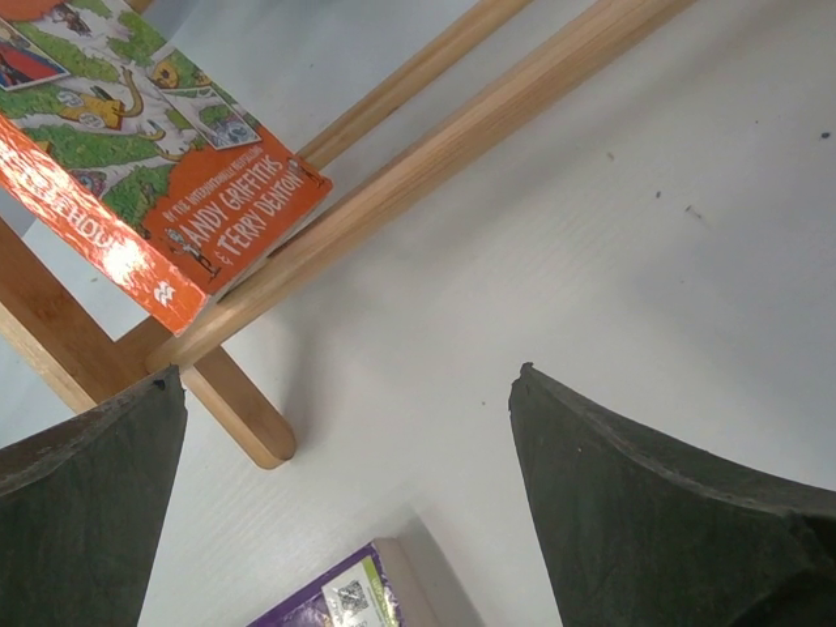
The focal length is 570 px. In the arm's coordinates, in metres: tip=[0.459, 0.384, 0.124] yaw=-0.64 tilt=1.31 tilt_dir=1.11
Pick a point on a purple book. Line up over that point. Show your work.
Purple book: pixel (367, 594)
Spot straight below the gripper: (501, 434)
Gap right in the picture ≈ -0.054 m
Gap up in the picture ≈ -0.064 m
Picture right, in the arm's axes = (cos(yaw), sin(yaw)) = (cos(-0.64), sin(-0.64)) = (0.802, -0.597)
Picture up, in the arm's axes = (-sin(yaw), cos(yaw)) = (0.597, 0.802)
Move = gap right × picture right + gap up × picture up = -0.054 × (0.802, -0.597) + (-0.064) × (0.597, 0.802) = (-0.082, -0.019) m
Target = tip + move = (0.459, 0.384) + (-0.082, -0.019) = (0.377, 0.365) m
Distance to move = √((-0.082)² + (-0.019)²) = 0.084 m
Lined up already (within 0.02 m)? 0.084 ≥ 0.02, so no
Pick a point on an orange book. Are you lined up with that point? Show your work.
Orange book: pixel (51, 84)
Spot straight below the gripper: (501, 434)
Gap right in the picture ≈ -0.097 m
Gap up in the picture ≈ 0.112 m
Picture right, in the arm's axes = (cos(yaw), sin(yaw)) = (cos(-0.64), sin(-0.64)) = (0.802, -0.597)
Picture up, in the arm's axes = (-sin(yaw), cos(yaw)) = (0.597, 0.802)
Move = gap right × picture right + gap up × picture up = -0.097 × (0.802, -0.597) + 0.112 × (0.597, 0.802) = (-0.011, 0.148) m
Target = tip + move = (0.459, 0.384) + (-0.011, 0.148) = (0.448, 0.532) m
Distance to move = √((-0.011)² + 0.148²) = 0.148 m
Lined up (within 0.02 m)? 0.148 ≥ 0.02, so no
